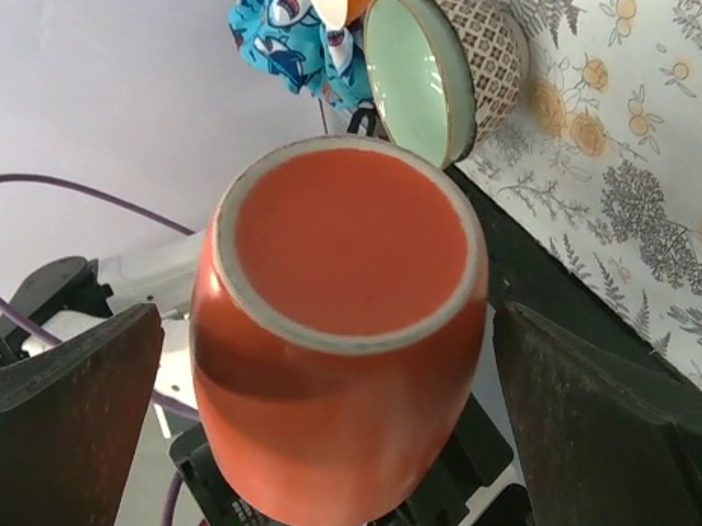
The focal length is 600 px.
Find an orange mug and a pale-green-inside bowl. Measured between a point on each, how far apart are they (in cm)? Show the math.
Orange mug: pixel (340, 305), depth ≈ 11.6 cm
Pale-green-inside bowl: pixel (417, 67), depth ≈ 41.6 cm
Difference across the image ≈ 14.4 cm
Depth difference = 41.6 - 11.6 = 30.0 cm
Straight-line distance = √(difference across the image² + depth difference²) = √(14.4² + 30.0²) = 33.3 cm
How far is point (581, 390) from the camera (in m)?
0.096
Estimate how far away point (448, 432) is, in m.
0.151
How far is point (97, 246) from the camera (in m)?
0.913
